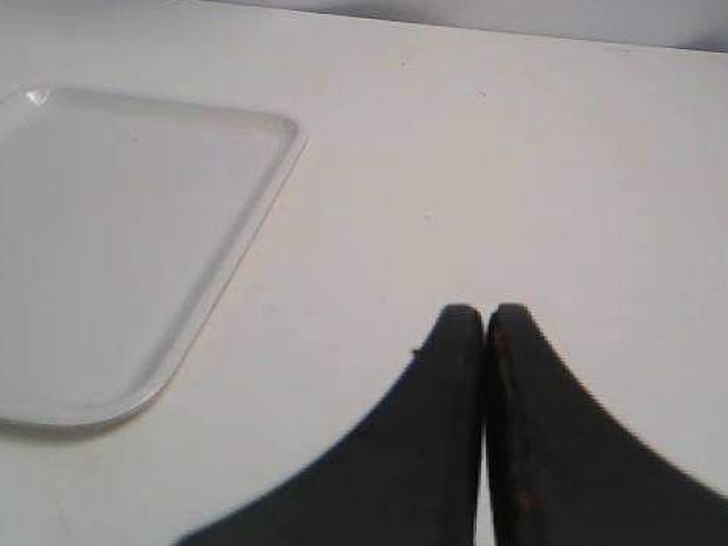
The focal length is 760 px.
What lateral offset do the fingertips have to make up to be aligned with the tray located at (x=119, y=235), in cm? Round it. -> left by 19 centimetres
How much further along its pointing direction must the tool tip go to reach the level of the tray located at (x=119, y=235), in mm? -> 277 millimetres
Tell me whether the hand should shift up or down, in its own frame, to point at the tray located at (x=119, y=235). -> down
